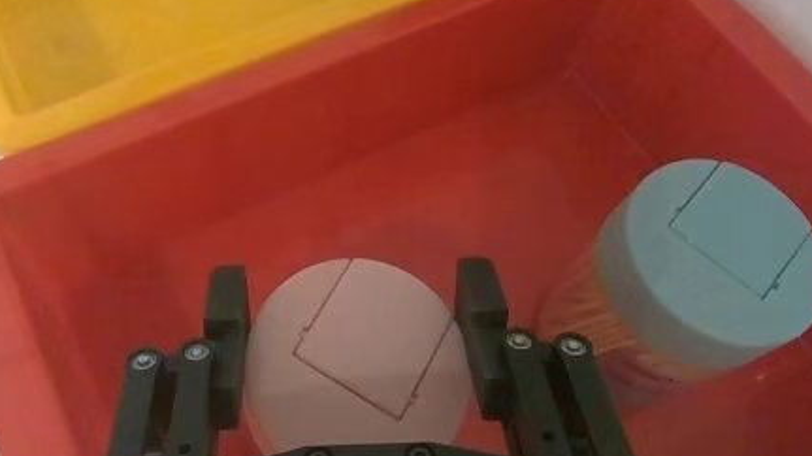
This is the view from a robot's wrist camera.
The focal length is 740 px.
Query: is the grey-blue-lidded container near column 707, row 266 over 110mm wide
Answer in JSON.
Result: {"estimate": false}
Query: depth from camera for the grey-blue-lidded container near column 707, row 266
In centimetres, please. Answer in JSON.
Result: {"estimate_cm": 17.3}
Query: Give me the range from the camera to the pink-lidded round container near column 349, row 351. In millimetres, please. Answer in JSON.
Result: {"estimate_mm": 162}
